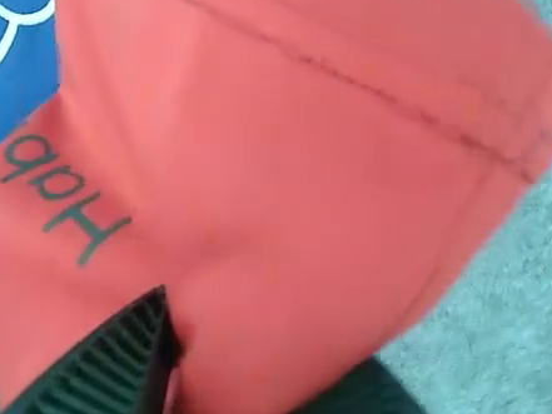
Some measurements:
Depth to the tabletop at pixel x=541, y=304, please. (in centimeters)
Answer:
~29.6 centimeters
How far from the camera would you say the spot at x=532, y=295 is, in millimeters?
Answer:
~293 millimeters
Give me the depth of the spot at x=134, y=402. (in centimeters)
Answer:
~9.2 centimeters
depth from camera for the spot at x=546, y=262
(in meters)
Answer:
~0.291 meters
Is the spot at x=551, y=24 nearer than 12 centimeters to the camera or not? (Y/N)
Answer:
N
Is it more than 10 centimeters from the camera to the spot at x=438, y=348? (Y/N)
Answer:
Y
